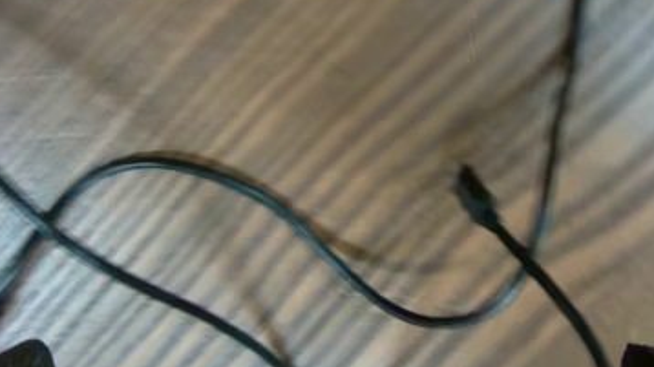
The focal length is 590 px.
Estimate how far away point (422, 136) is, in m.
0.179
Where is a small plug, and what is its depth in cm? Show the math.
Position in the image: (474, 196)
Edges: (459, 173), (495, 228)
Size in pixels = sqrt((495 - 459)**2 + (228 - 173)**2) = 66 px
True size ~ 2.1 cm
Distance from the camera = focal length * true size / size in pixels = 590 * 2.1 / 66 = 18.8 cm
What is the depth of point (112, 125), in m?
0.172
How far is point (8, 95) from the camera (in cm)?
16.8
